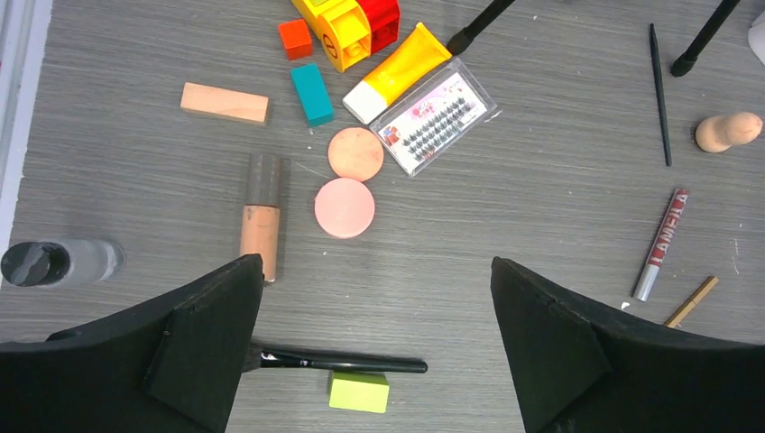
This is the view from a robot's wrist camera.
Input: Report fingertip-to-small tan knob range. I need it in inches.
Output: 17.7 inches
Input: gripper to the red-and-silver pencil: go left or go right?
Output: Right
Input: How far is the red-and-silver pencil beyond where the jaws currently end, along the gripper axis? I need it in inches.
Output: 6.7 inches
